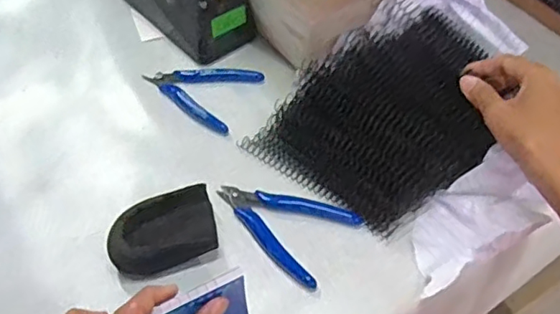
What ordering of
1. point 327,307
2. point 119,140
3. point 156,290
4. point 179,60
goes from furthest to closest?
point 179,60
point 119,140
point 327,307
point 156,290

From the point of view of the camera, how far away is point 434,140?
0.498m

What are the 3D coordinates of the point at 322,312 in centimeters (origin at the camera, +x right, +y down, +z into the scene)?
(3.3, 11.9, 43.6)

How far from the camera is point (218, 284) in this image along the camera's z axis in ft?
1.217

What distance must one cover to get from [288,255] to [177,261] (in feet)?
0.296

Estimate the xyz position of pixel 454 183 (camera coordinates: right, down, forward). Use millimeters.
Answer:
(152, 23, 496)

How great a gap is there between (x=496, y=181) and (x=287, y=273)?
0.636ft

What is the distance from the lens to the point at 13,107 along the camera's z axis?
0.569 m

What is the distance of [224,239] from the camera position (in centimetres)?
47.7

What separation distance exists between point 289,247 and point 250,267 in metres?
0.036

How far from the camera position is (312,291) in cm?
44.6

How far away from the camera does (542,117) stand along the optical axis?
417 mm

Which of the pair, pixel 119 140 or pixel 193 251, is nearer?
pixel 193 251

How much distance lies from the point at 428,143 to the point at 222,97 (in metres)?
0.210

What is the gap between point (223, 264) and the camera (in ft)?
1.517

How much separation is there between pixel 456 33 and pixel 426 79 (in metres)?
0.119

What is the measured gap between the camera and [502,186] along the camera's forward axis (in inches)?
18.99

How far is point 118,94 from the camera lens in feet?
1.908

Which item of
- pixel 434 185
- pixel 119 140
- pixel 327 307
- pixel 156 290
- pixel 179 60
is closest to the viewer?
pixel 156 290

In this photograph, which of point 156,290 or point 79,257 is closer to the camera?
point 156,290

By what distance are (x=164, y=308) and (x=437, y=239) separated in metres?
0.237

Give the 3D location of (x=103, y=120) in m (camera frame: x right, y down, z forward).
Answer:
(-0.172, -0.035, 0.558)

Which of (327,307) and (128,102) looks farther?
(128,102)
